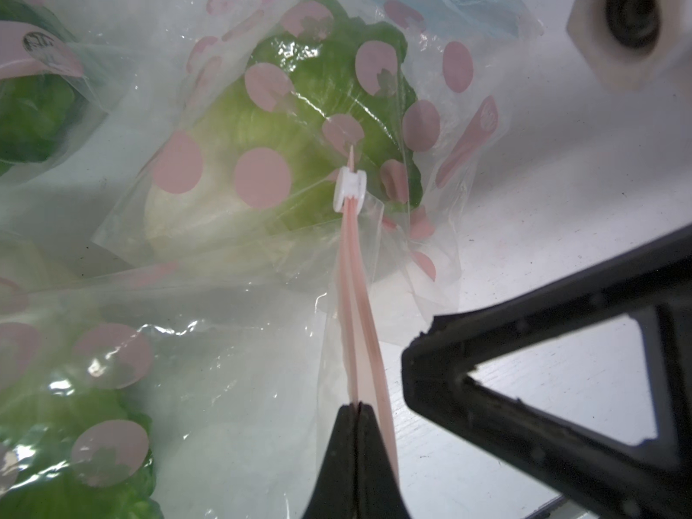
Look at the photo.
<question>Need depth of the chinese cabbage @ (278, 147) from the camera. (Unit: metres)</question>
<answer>0.133 metres</answer>
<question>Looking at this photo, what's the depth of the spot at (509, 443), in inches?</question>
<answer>2.8 inches</answer>
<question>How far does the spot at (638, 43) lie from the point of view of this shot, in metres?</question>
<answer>0.069 metres</answer>
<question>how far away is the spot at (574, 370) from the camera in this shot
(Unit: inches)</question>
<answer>9.3 inches</answer>
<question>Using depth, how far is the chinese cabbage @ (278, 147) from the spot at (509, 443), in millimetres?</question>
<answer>131 millimetres</answer>
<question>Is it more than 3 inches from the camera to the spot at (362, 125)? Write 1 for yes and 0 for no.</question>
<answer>1</answer>
